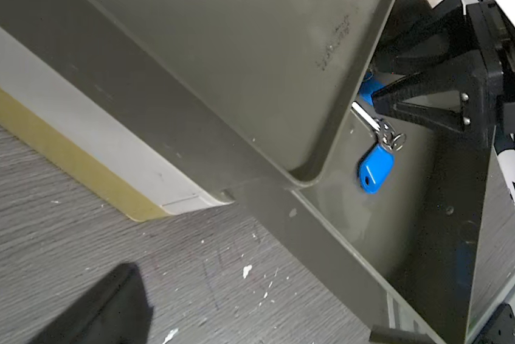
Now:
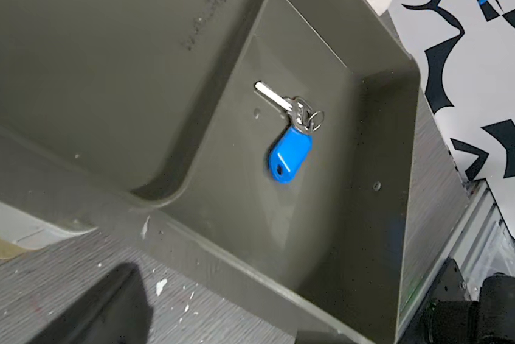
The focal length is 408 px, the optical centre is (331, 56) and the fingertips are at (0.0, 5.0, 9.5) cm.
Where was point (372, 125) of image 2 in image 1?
[449, 154]
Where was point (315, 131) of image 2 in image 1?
[397, 151]
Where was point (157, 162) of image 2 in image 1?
[303, 151]
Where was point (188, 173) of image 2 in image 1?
[323, 164]
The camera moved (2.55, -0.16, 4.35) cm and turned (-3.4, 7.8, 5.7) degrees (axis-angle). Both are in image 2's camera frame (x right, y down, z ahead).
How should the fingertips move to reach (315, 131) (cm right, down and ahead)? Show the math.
Match in image 1: (397, 151)
Lens distortion: small
Corrected for the turn = (397, 151) rotated by (3.4, -7.8, -5.7) degrees = (348, 121)
Parallax in x = 348 - 315 = 33 px
Pixels from centre = 348 - 331 = 17 px
Depth = (focal length * move right - pixels from centre * move ahead) / parallax = (408 * 2.55 - 17 * 4.35) / 33 = (1040.4 - 73.95) / 33 = 966.45 / 33 = 29.3 cm
Right of the camera ≈ -1.1 cm
Down from the camera ≈ 5.1 cm
Offset = (right, down, depth) - fingertips = (-1.1, 5.1, 29.3) - (0.0, 5.0, 9.5) = (-1.1, 0.1, 19.8) cm
Between the fingers? no
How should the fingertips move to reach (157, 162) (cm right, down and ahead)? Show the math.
Match in image 1: (303, 151)
Lens distortion: small
Corrected for the turn = (303, 151) rotated by (3.4, -7.8, -5.7) degrees = (256, 132)
Parallax in x = 256 - 157 = 99 px
Pixels from centre = 256 - 331 = -75 px
Depth = (focal length * move right - pixels from centre * move ahead) / parallax = (408 * 2.55 - (-75) * 4.35) / 99 = (1040.4 - (-326.25)) / 99 = 1366.65 / 99 = 13.8 cm
Right of the camera ≈ -5.9 cm
Down from the camera ≈ 3.4 cm
Offset = (right, down, depth) - fingertips = (-5.9, 3.4, 13.8) - (0.0, 5.0, 9.5) = (-5.9, -1.6, 4.3) cm
Between the fingers? no
